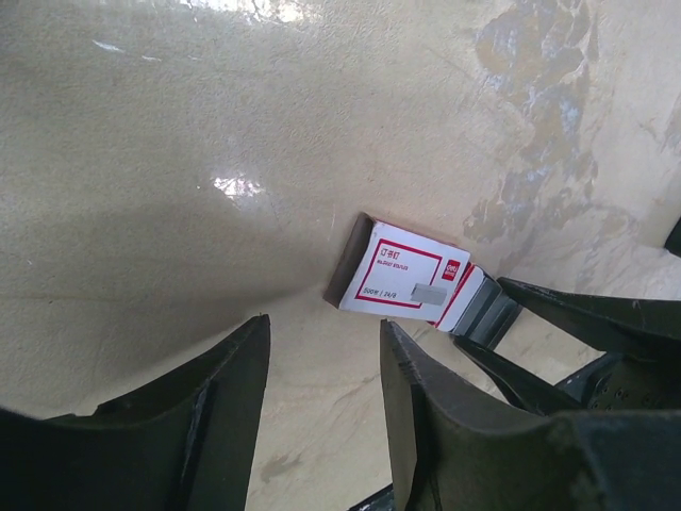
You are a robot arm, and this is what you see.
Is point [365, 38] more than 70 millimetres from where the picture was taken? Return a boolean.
True
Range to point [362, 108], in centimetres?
About 14.8 centimetres.
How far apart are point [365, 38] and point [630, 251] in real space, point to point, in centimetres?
About 34.0 centimetres.
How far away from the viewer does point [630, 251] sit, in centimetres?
About 36.4 centimetres.
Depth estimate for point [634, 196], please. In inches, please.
About 12.6 inches.
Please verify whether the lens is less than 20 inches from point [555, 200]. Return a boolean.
True
